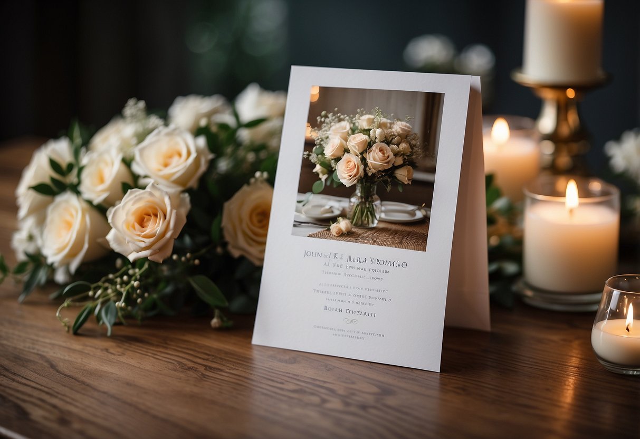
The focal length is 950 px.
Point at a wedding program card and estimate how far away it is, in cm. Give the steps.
Location: (406, 240)
Edge pixels: (355, 358), (409, 74)
Span in the image = √((409 - 355)² + (358 - 74)²) = 289 px
Real span ≈ 17.6 cm
Distance = focal length · real span / span in the image = 950 · 17.6 / 289 = 57.9 cm
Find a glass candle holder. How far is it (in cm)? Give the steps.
Location: (568, 240)
Edge pixels: (561, 309), (577, 177)
Span in the image = √((577 - 561)² + (309 - 177)²) = 133 px
Real span ≈ 8.9 cm
Distance = focal length · real span / span in the image = 950 · 8.9 / 133 = 63.6 cm
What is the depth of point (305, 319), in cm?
58.1
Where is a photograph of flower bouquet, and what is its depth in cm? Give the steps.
Location: (369, 167)
Edge pixels: (352, 241), (387, 90)
Span in the image = √((387 - 352)² + (241 - 90)²) = 155 px
Real span ≈ 9.4 cm
Distance = focal length · real span / span in the image = 950 · 9.4 / 155 = 57.6 cm
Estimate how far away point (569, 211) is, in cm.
62.4
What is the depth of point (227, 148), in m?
0.70
